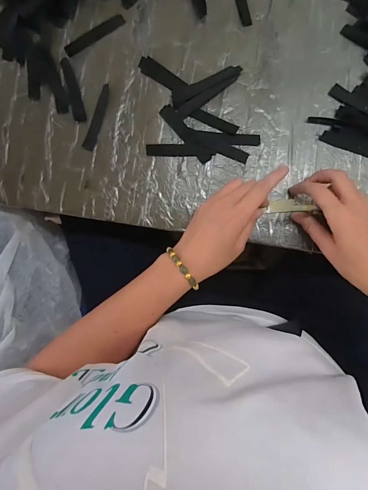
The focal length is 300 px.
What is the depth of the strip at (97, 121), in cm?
40.6
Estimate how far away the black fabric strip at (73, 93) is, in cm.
41.2
